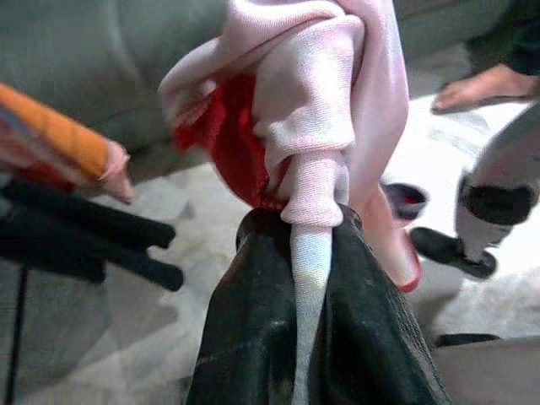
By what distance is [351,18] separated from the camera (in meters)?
0.073

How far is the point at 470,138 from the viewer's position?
866 mm

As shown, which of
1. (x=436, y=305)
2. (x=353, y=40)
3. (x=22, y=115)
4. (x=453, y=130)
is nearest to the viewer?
(x=353, y=40)

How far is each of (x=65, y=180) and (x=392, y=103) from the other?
0.603 m

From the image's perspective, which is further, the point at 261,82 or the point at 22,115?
the point at 22,115

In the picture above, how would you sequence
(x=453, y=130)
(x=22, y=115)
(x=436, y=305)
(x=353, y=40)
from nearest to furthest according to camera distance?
1. (x=353, y=40)
2. (x=22, y=115)
3. (x=436, y=305)
4. (x=453, y=130)

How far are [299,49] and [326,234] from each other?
39mm

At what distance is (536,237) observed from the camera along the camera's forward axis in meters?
0.742

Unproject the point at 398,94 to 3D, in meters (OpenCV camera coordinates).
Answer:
(0.035, -0.030, 0.093)

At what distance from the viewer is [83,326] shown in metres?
0.870

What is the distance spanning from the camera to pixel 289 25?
0.072 metres

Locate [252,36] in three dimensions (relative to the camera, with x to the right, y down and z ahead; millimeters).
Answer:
(-4, -37, 75)

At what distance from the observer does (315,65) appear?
6.9 cm

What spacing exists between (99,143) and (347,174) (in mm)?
560

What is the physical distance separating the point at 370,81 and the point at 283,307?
0.060m

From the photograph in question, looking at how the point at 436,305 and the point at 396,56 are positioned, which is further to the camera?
the point at 436,305

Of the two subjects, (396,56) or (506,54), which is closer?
(396,56)

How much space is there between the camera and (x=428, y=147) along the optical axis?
2.877 feet

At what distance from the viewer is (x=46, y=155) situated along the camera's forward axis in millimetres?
503

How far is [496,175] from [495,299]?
407mm

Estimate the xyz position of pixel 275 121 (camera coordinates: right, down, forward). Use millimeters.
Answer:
(1, -18, 76)

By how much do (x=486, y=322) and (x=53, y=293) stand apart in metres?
1.053

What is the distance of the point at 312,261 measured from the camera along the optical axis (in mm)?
63
